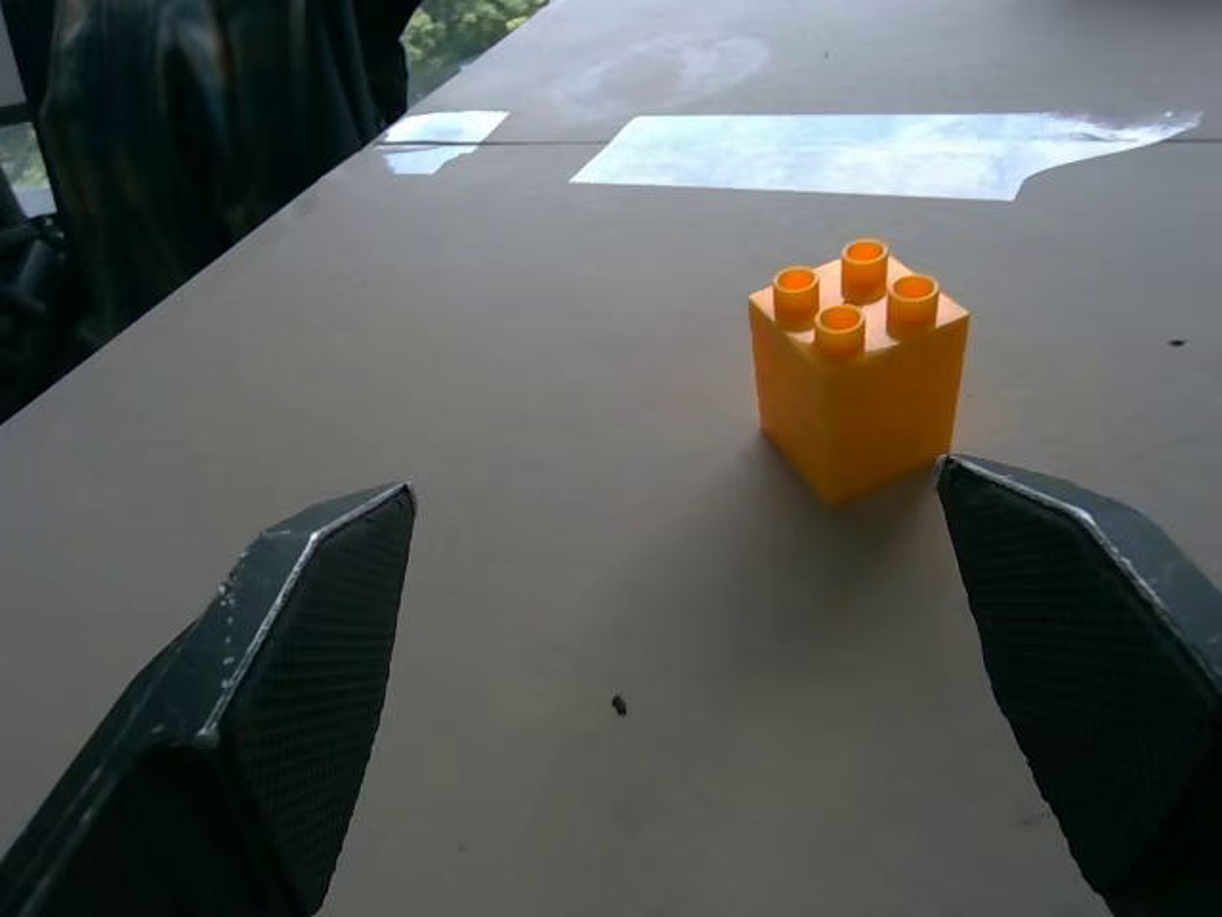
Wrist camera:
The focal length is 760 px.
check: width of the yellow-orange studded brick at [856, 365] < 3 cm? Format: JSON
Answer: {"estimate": false}
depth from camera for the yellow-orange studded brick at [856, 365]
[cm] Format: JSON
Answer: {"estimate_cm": 15.7}
